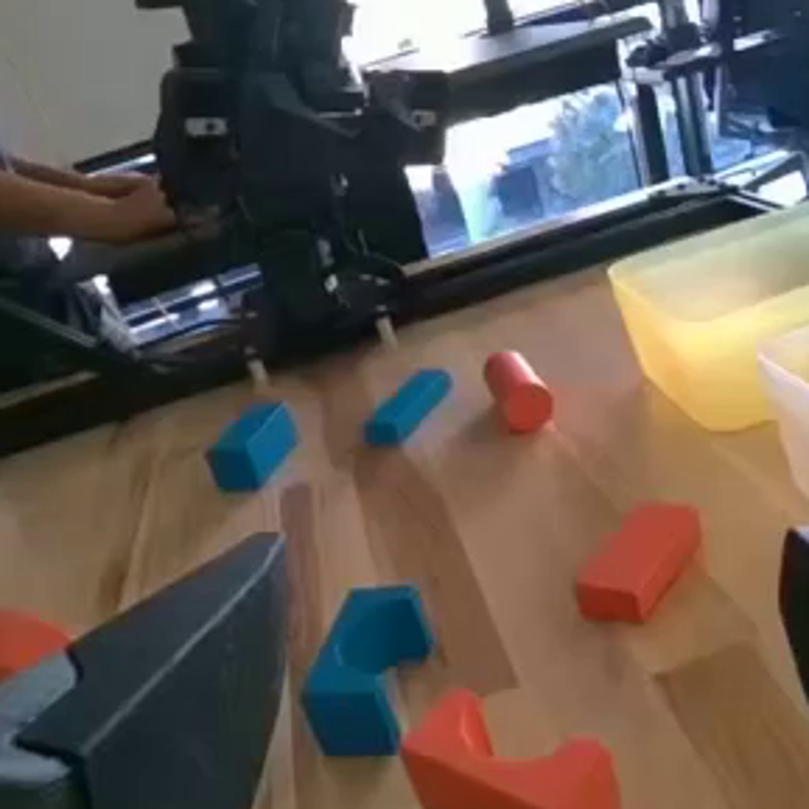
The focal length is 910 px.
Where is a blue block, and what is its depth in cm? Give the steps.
Pixel: (376, 642)
Opposite edges: (337, 755), (395, 588)
Apparent size = sqrt((395 - 337)^2 + (755 - 588)^2) = 177 px
Physical size: about 6.7 cm
Depth = focal length * physical size / apparent size = 910 * 6.7 / 177 = 34.4 cm
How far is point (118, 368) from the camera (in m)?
0.723
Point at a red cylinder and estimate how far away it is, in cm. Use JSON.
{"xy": [519, 393], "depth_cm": 52.0}
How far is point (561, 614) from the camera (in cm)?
37.2
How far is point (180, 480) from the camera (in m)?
0.598
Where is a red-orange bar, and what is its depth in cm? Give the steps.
Pixel: (639, 564)
Opposite edges: (609, 540), (669, 585)
Apparent size = sqrt((669 - 609)^2 + (585 - 540)^2) = 75 px
Physical size: about 3.1 cm
Depth = focal length * physical size / apparent size = 910 * 3.1 / 75 = 37.6 cm
